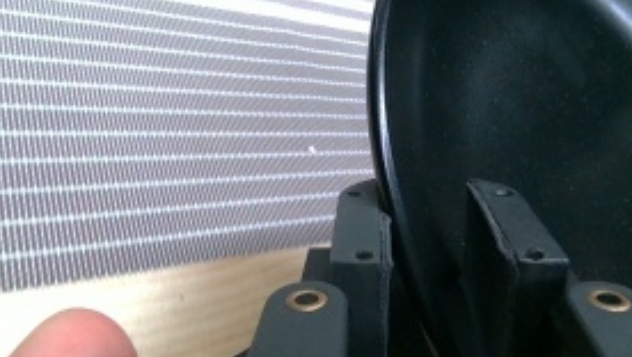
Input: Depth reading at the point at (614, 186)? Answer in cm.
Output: 17.9 centimeters
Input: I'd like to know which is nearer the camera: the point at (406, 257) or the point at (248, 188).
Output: The point at (406, 257)
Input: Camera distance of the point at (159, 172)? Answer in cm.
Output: 22.5 centimeters
